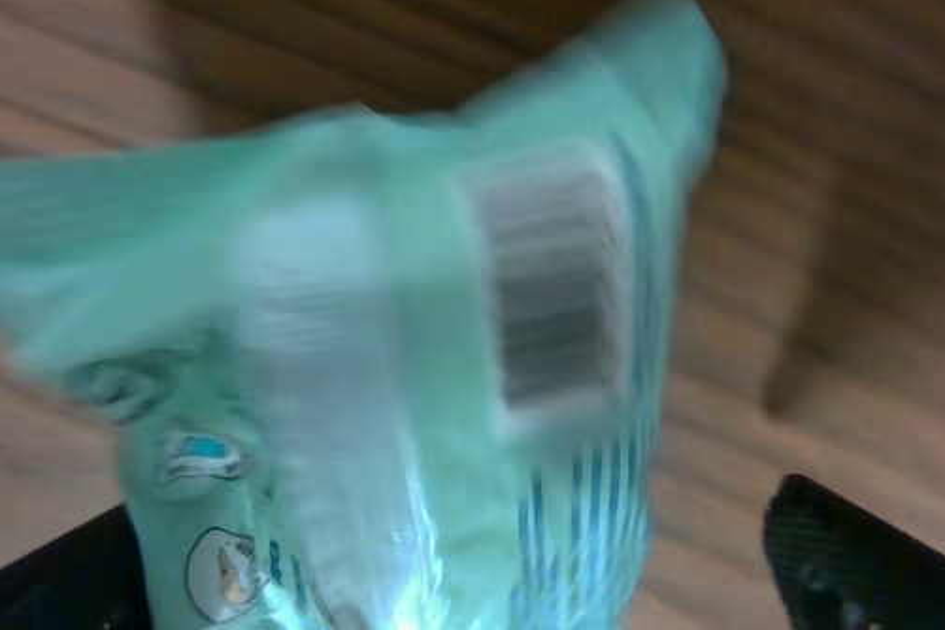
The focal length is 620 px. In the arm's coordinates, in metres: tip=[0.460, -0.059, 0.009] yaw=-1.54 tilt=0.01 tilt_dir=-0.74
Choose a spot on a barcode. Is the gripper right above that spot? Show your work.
Barcode: pixel (546, 204)
Going straight down, the gripper lands at: (476, 442)
Error right in the image ≈ 0.009 m
Error up in the image ≈ 0.047 m
Image right, in the arm's axes = (cos(yaw), sin(yaw)) = (cos(-1.54), sin(-1.54)) = (0.031, -1.000)
Image up, in the arm's axes = (-sin(yaw), cos(yaw)) = (1.000, 0.031)
Move = error right × image right + error up × image up = 0.009 × (0.031, -1.000) + 0.047 × (1.000, 0.031) = (0.047, -0.008) m
New position = tip + move = (0.460, -0.059) + (0.047, -0.008) = (0.507, -0.067) m
Length of the move = √(0.047² + (-0.008)²) = 0.048 m
Lined up (within 0.02 m)? 0.048 ≥ 0.02, so no
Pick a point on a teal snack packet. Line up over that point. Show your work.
Teal snack packet: pixel (344, 297)
Going straight down, the gripper lands at: (476, 442)
Error right in the image ≈ -0.017 m
Error up in the image ≈ 0.037 m
Image right, in the arm's axes = (cos(yaw), sin(yaw)) = (cos(-1.54), sin(-1.54)) = (0.031, -1.000)
Image up, in the arm's axes = (-sin(yaw), cos(yaw)) = (1.000, 0.031)
Move = error right × image right + error up × image up = -0.017 × (0.031, -1.000) + 0.037 × (1.000, 0.031) = (0.036, 0.018) m
New position = tip + move = (0.460, -0.059) + (0.036, 0.018) = (0.496, -0.041) m
Length of the move = √(0.036² + 0.018²) = 0.040 m
Already lined up (within 0.02 m)? 0.040 ≥ 0.02, so no
